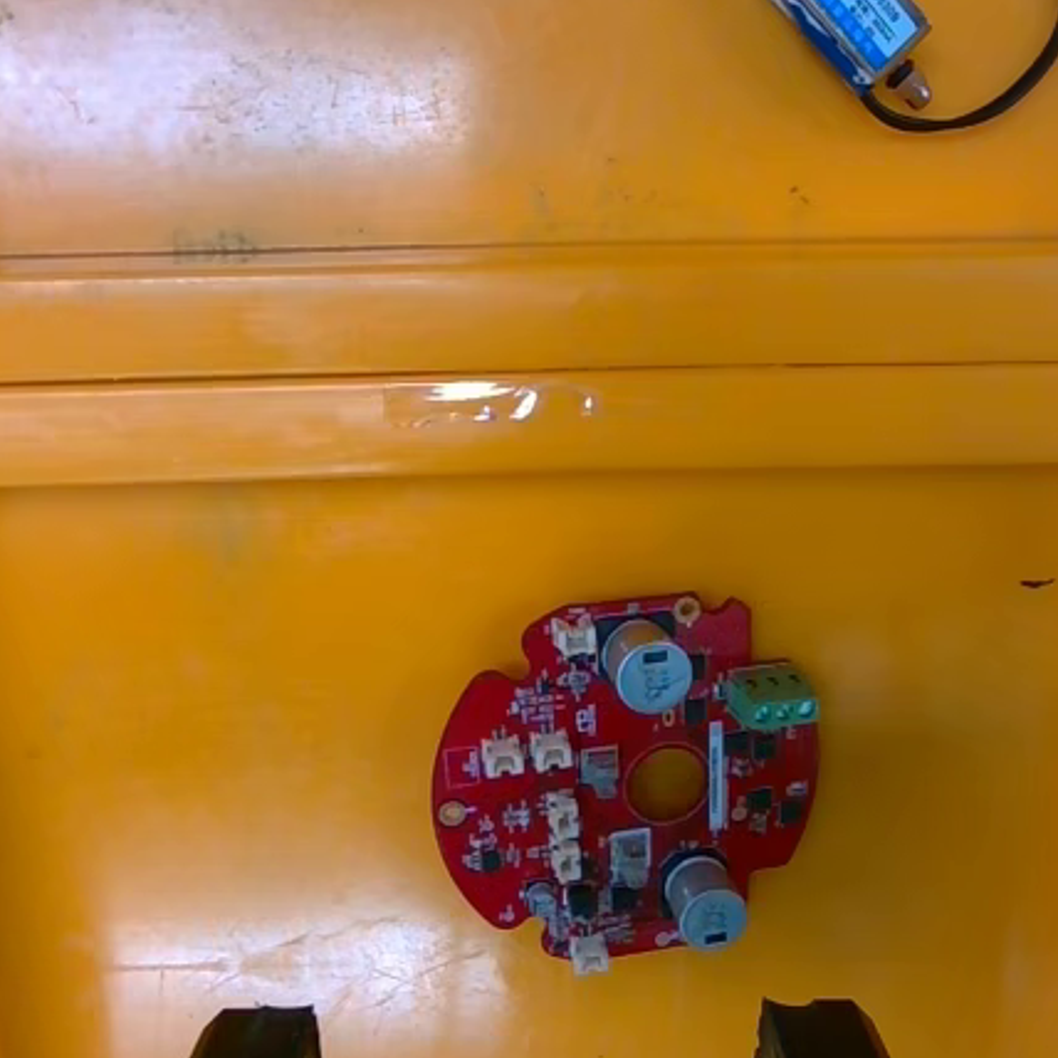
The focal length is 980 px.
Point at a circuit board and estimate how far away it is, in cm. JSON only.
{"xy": [554, 794], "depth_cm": 21.9}
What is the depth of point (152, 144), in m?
0.193
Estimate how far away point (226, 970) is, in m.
0.250
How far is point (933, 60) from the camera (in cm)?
19.0
